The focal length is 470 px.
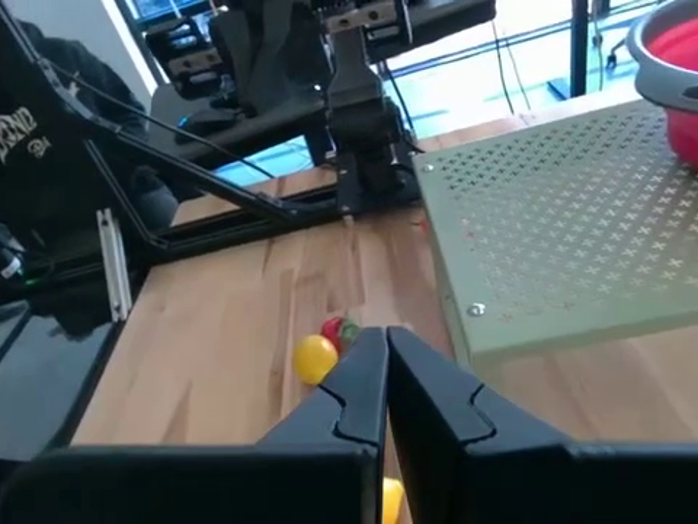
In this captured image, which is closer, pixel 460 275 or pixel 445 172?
pixel 460 275

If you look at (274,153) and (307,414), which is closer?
(307,414)

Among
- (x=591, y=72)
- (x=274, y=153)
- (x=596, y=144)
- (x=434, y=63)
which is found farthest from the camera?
(x=434, y=63)

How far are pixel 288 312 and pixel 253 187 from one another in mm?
351

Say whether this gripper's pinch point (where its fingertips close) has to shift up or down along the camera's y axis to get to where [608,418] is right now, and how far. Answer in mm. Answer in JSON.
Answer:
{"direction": "down", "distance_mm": 98}

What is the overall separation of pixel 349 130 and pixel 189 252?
29.8cm

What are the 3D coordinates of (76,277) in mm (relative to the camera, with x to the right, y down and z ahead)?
(-418, 23, 714)

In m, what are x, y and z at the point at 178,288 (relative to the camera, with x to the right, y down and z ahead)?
(-0.232, 0.036, 0.635)

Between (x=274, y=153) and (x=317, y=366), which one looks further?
(x=274, y=153)

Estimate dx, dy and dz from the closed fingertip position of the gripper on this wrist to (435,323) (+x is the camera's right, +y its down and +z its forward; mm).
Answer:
(76, 43, 357)

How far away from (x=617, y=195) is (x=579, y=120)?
11.2cm

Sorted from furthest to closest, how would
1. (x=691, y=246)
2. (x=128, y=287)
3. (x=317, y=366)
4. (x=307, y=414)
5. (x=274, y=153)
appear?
(x=274, y=153) → (x=128, y=287) → (x=317, y=366) → (x=691, y=246) → (x=307, y=414)

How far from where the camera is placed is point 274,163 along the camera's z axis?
87.4 cm

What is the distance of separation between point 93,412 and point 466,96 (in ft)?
9.53

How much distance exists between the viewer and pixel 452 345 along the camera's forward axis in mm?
440

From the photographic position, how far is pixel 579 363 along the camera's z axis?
39.1 cm

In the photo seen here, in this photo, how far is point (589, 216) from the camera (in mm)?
299

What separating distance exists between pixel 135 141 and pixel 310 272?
0.28m

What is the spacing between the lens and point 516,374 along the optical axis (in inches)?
15.66

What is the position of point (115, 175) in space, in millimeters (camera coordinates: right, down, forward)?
(-310, -115, 618)

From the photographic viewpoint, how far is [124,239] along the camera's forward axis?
2.155 ft

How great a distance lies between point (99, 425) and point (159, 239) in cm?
29.7

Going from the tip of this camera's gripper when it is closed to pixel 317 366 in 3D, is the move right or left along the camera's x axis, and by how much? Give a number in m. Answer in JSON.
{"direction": "left", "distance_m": 0.038}

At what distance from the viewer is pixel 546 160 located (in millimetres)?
359

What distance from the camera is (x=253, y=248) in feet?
2.18

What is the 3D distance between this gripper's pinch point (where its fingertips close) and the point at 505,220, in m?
0.23

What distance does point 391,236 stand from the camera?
23.54 inches
